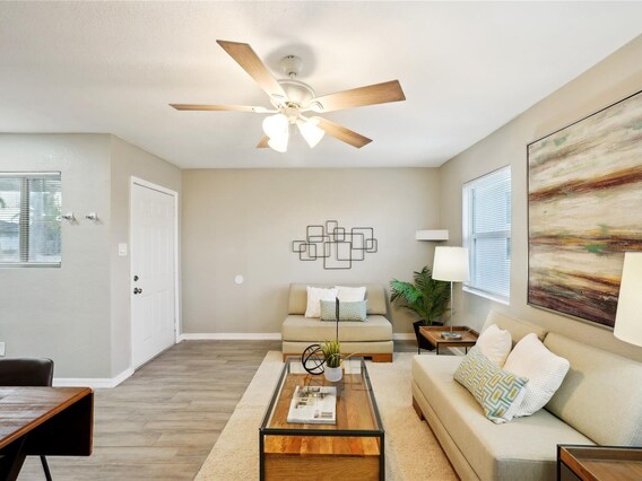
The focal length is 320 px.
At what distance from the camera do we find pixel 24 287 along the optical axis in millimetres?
3232

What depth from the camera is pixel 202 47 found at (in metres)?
1.76

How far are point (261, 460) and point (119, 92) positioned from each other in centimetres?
256

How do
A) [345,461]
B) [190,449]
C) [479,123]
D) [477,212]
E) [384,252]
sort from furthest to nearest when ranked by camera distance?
1. [384,252]
2. [477,212]
3. [479,123]
4. [190,449]
5. [345,461]

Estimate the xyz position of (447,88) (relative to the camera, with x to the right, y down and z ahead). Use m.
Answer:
(0.88, -1.07, 2.23)

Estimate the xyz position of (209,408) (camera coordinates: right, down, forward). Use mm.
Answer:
(-970, 1463, 2800)

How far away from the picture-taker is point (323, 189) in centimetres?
475

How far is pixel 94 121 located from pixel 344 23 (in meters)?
2.52

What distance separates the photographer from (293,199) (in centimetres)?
476

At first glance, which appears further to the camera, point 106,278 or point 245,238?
point 245,238

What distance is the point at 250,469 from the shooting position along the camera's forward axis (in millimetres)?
2017

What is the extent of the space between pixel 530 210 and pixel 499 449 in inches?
71.0

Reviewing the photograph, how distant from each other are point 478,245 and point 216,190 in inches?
144

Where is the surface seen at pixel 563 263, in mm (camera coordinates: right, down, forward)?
(1640, 156, 2144)

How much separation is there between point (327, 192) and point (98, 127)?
9.19 feet

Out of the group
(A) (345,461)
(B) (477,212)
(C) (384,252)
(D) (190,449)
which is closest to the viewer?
(A) (345,461)

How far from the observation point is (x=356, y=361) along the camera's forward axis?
2.80 meters

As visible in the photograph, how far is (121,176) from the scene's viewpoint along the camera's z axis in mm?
3400

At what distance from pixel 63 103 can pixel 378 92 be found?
8.19 ft

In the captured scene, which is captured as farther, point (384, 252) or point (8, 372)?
point (384, 252)

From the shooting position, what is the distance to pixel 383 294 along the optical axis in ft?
14.7

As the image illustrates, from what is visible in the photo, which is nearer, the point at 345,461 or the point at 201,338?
the point at 345,461

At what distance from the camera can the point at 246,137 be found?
332 centimetres
